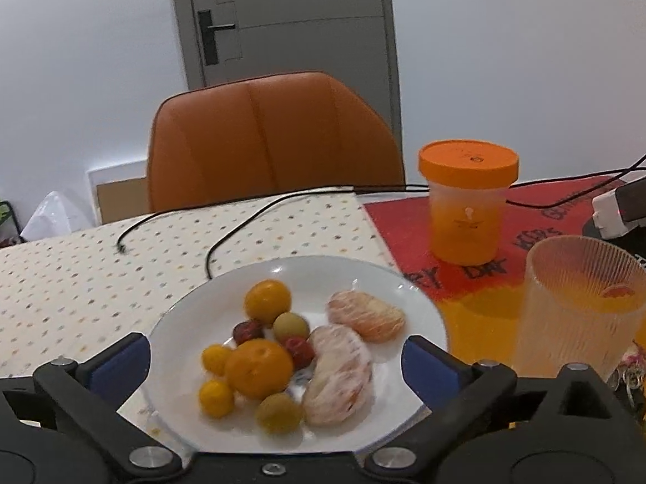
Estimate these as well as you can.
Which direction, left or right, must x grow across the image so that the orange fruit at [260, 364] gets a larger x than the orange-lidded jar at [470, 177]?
left
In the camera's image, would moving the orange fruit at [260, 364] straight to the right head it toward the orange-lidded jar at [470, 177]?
yes
